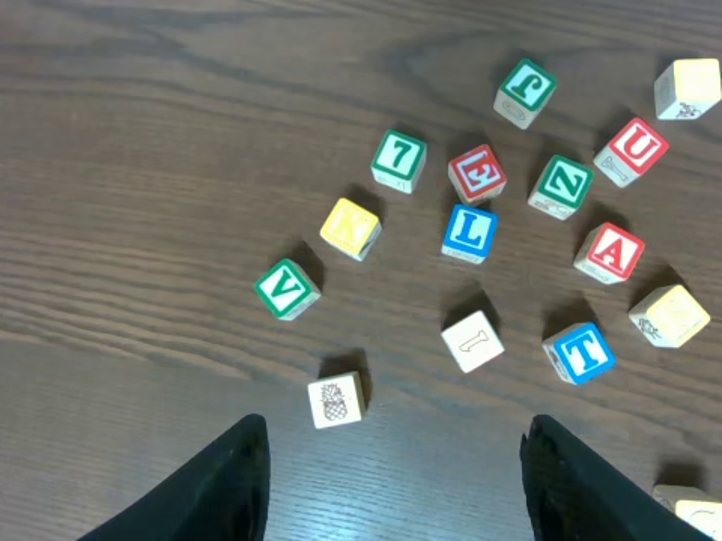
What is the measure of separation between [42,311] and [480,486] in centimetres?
34.4

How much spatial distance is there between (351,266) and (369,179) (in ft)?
0.218

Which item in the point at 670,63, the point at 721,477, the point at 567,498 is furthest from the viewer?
the point at 670,63

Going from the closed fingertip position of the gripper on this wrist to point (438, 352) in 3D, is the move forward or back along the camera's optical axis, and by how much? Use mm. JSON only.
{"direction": "forward", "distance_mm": 245}

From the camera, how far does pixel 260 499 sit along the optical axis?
9.2 cm

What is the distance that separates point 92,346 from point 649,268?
0.407 meters

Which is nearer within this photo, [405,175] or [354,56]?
[405,175]

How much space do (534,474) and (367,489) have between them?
273mm

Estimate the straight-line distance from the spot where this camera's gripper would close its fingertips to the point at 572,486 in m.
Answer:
0.037

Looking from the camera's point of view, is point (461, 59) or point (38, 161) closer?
point (461, 59)

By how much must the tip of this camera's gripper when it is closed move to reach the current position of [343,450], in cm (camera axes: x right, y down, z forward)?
(-1.7, 9.1, 24.5)

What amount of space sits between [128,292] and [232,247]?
85mm

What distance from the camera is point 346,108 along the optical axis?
0.373m

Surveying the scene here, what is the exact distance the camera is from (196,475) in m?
0.070

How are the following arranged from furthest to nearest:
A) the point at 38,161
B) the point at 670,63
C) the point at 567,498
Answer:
the point at 38,161 → the point at 670,63 → the point at 567,498

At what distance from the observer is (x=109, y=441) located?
36.0 centimetres

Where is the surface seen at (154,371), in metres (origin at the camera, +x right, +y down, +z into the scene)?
(-0.150, 0.074, 0.363)

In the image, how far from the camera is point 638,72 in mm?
349

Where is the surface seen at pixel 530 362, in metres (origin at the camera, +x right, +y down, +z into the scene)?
(0.117, 0.064, 0.332)

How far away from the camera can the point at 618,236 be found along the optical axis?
306mm

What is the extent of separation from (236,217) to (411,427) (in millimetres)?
199

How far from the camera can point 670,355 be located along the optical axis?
1.053 feet

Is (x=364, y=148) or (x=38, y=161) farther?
(x=38, y=161)

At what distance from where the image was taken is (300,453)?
1.125 ft

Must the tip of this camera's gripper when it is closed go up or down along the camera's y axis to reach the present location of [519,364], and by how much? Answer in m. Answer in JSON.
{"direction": "down", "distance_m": 0.031}

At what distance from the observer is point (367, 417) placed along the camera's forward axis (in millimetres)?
341

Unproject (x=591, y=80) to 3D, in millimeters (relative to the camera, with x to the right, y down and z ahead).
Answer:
(172, -142, 353)
